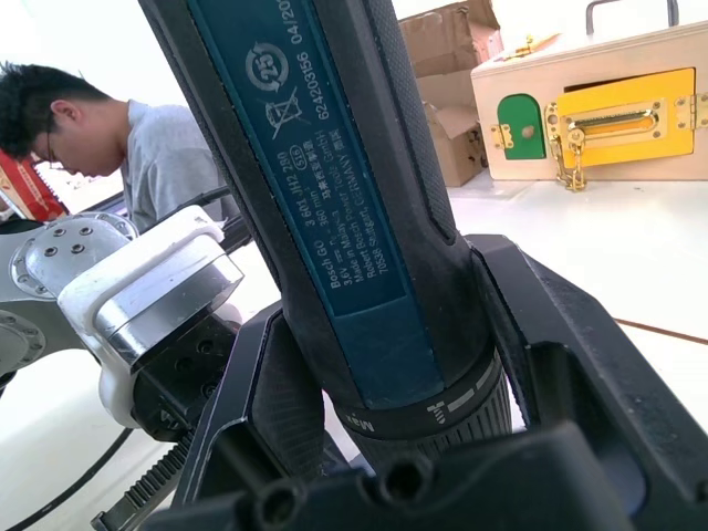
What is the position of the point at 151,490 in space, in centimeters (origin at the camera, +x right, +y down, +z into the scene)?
(-7.8, 8.7, 16.4)

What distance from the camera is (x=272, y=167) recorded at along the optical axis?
60 mm

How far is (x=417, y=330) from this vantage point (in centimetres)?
7.0

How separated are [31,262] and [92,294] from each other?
10.5 centimetres

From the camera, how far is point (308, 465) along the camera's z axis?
0.222 ft

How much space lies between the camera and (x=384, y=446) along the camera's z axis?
7.9 cm

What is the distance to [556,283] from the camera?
0.07 metres

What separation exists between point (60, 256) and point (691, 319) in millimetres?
337

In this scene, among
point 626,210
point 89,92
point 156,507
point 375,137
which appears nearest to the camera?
point 375,137

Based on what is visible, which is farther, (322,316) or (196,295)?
(196,295)

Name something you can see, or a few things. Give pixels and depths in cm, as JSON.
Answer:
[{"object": "thick black electric screwdriver", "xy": [365, 222], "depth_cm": 6.2}, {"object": "person", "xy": [105, 132], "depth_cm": 85.8}]

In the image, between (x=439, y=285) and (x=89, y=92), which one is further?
(x=89, y=92)

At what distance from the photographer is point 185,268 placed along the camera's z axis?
0.398ft

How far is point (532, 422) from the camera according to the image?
61mm

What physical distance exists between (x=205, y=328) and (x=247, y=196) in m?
0.10

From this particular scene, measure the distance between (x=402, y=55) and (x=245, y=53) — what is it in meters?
0.02

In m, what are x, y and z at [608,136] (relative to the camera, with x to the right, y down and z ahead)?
(0.213, -0.107, 0.361)

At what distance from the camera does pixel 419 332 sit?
70 millimetres
